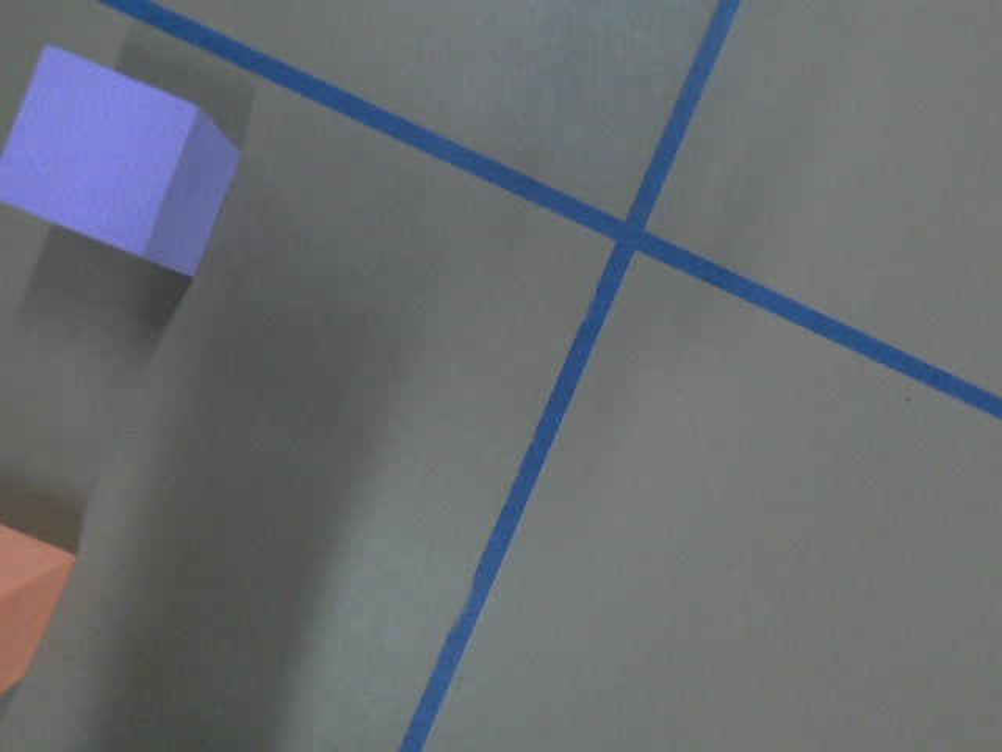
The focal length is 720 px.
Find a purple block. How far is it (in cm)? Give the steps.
Pixel: (116, 160)
Opposite edges: (90, 235), (148, 86)
Size in pixels = sqrt((148 - 90)^2 + (235 - 86)^2) = 160 px
Physical size ≈ 6.1 cm
Distance from the camera = focal length * physical size / size in pixels = 720 * 6.1 / 160 = 27.4 cm
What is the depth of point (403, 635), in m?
0.344
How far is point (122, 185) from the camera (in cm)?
27.3
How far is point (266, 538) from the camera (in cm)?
33.8
